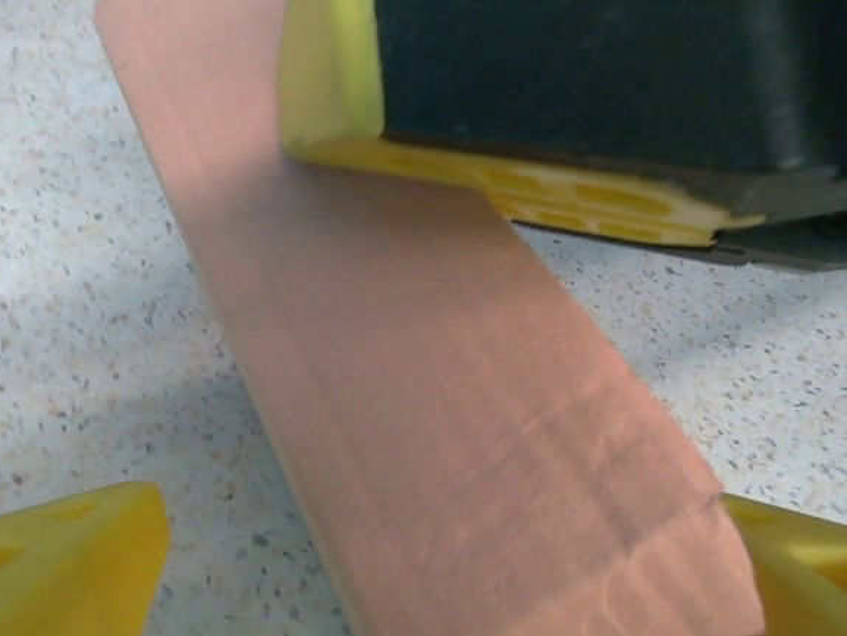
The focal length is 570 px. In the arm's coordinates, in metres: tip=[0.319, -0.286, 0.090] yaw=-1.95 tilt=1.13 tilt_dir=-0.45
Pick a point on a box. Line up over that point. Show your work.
Box: pixel (416, 395)
Where the gripper would land: (408, 514)
Offset right in the image ≈ -0.003 m
Offset up in the image ≈ 0.007 m
Image right, in the arm's axes = (cos(yaw), sin(yaw)) = (cos(-1.95), sin(-1.95)) = (-0.370, -0.929)
Image up, in the arm's axes = (-sin(yaw), cos(yaw)) = (0.929, -0.370)
Move = offset right × image right + offset up × image up = -0.003 × (-0.370, -0.929) + 0.007 × (0.929, -0.370) = (0.008, 0.000) m
New position = tip + move = (0.319, -0.286) + (0.008, 0.000) = (0.327, -0.286) m
Length of the move = √(0.008² + 0.000²) = 0.008 m
Lined up before moving (within 0.02 m)? 0.008 < 0.02, so yes
